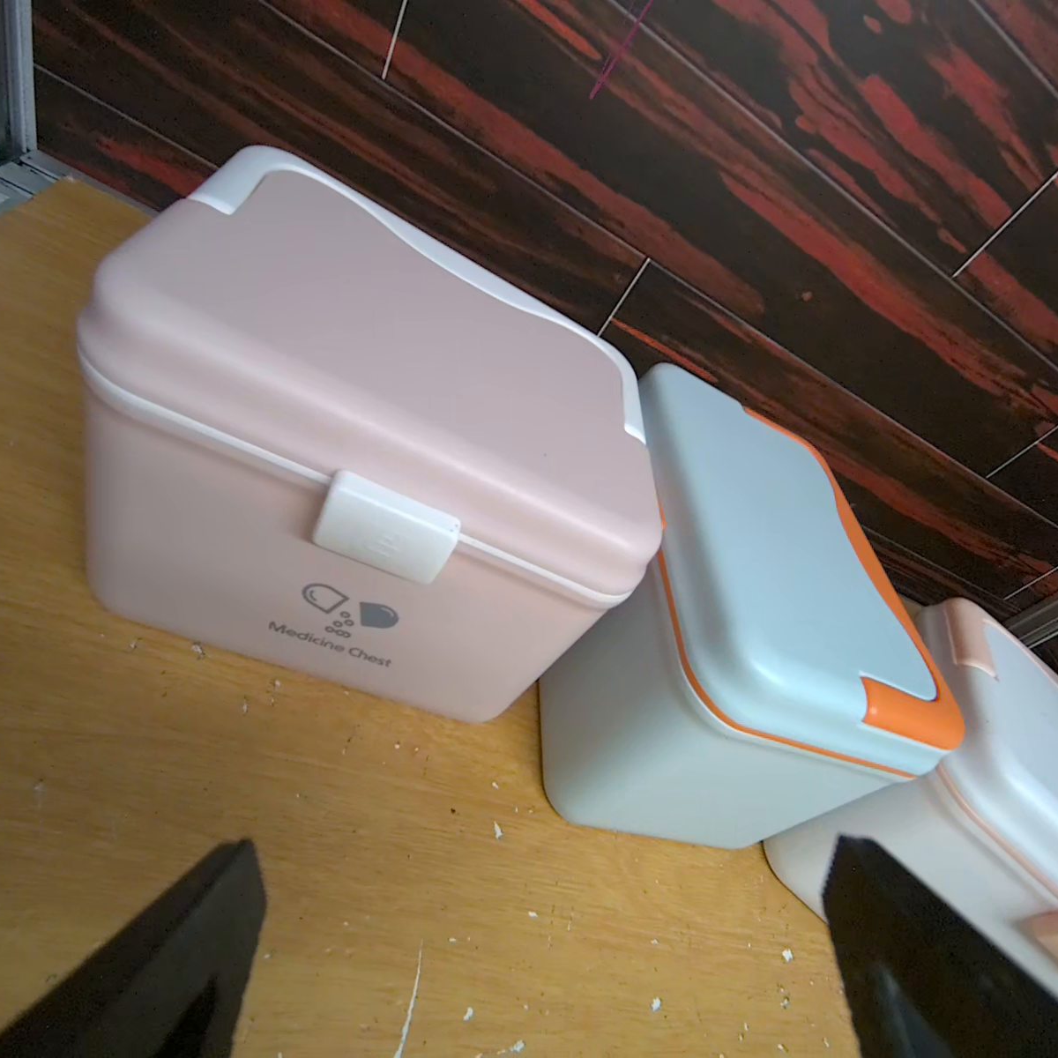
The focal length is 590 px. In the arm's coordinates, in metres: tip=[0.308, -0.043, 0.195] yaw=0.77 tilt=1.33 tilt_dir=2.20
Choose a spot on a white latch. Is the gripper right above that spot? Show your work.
White latch: at (385, 537)
Spot straight below the gripper: (260, 1057)
Gap right in the picture ≈ -0.024 m (measured in the arm's xy plane; from this camera angle, the point appears right of the landing spot)
Gap up in the picture ≈ 0.118 m
Picture right, in the arm's axes = (cos(yaw), sin(yaw)) = (cos(0.77), sin(0.77)) = (0.718, 0.696)
Picture up, in the arm's axes = (-sin(yaw), cos(yaw)) = (-0.696, 0.718)
Move = gap right × picture right + gap up × picture up = -0.024 × (0.718, 0.696) + 0.118 × (-0.696, 0.718) = (-0.099, 0.068) m
New position = tip + move = (0.308, -0.043) + (-0.099, 0.068) = (0.209, 0.025) m
Distance to move = √((-0.099)² + 0.068²) = 0.120 m
Lined up (within 0.02 m)? 0.120 ≥ 0.02, so no
